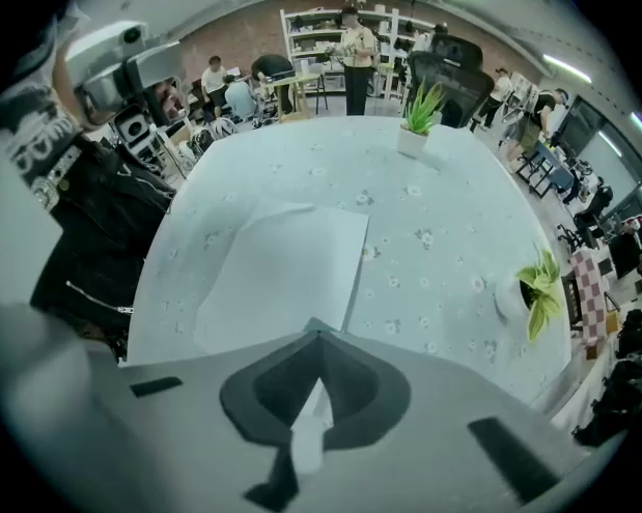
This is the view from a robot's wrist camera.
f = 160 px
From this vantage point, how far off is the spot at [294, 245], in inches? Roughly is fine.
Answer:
Maybe 7 in.
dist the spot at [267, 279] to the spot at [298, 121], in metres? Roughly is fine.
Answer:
It's about 0.41 m.
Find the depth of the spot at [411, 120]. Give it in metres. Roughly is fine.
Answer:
The depth is 0.18 m.
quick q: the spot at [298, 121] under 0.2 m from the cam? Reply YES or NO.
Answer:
NO.
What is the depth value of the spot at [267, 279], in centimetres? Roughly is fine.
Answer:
About 16 cm.
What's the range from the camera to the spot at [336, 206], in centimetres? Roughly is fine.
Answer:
Estimated at 19 cm.
